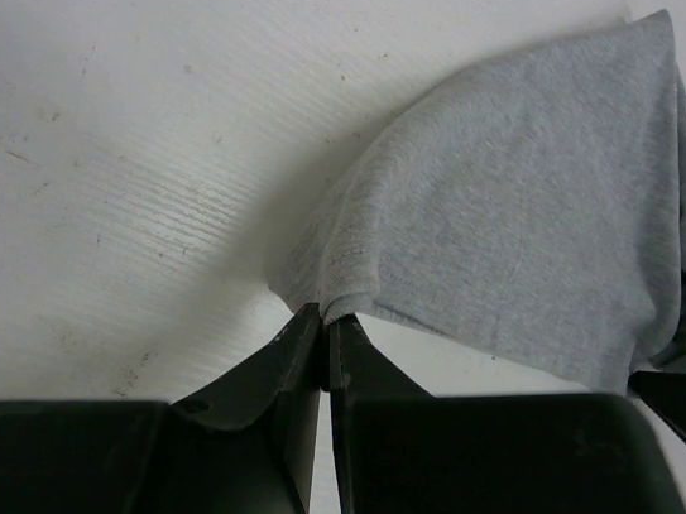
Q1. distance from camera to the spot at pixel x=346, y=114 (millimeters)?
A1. About 210 millimeters

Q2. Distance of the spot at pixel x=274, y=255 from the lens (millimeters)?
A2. About 188 millimeters

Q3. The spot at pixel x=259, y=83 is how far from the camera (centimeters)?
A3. About 18.6 centimeters

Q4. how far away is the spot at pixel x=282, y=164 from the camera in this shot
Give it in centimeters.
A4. About 19.1 centimeters

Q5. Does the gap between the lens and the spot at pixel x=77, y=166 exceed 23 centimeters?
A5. Nope

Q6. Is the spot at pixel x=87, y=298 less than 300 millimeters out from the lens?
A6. Yep

